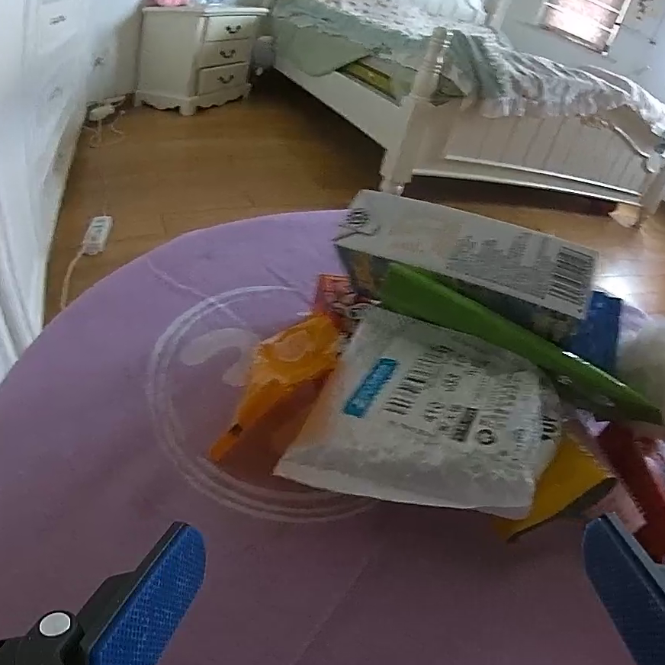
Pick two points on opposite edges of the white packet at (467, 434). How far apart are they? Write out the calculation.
Actual span ≈ 9.9 cm
Edge pixels: (323, 389), (550, 460)
Apparent span = √((550 − 323)² + (460 − 389)²) = 238 px
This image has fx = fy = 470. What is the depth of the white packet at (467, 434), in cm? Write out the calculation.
Distance from the camera = focal length × actual span ÷ apparent span = 470 × 9.9 ÷ 238 = 19.6 cm
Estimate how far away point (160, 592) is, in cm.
8.5
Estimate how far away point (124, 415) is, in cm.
19.5
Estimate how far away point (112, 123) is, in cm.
172.0
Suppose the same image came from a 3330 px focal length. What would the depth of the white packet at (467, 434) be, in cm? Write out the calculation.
Distance from the camera = focal length × actual span ÷ apparent span = 3330 × 9.9 ÷ 238 = 138.5 cm
